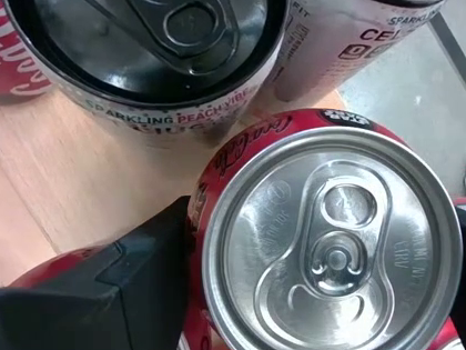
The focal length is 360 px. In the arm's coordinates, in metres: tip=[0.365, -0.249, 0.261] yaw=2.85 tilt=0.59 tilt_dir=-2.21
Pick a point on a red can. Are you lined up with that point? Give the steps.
Red can: at (334, 235)
Spot straight below the gripper: (320, 216)
Offset right in the image ≈ -0.008 m (as if seen from straight overhead; perspective puts the point's pixel right of the landing spot)
Offset up in the image ≈ -0.005 m
Image right, in the arm's axes = (cos(yaw), sin(yaw)) = (cos(2.85), sin(2.85)) = (-0.958, 0.287)
Image up, in the arm's axes = (-sin(yaw), cos(yaw)) = (-0.287, -0.958)
Move = offset right * image right + offset up * image up = -0.008 * (-0.958, 0.287) + (-0.005) * (-0.287, -0.958) = (0.009, 0.002) m
Target = tip + move = (0.365, -0.249) + (0.009, 0.002) = (0.374, -0.247) m
Length of the move = sqrt(0.009^2 + 0.002^2) = 0.009 m
Lined up (within 0.02 m)? 0.009 < 0.02, so yes
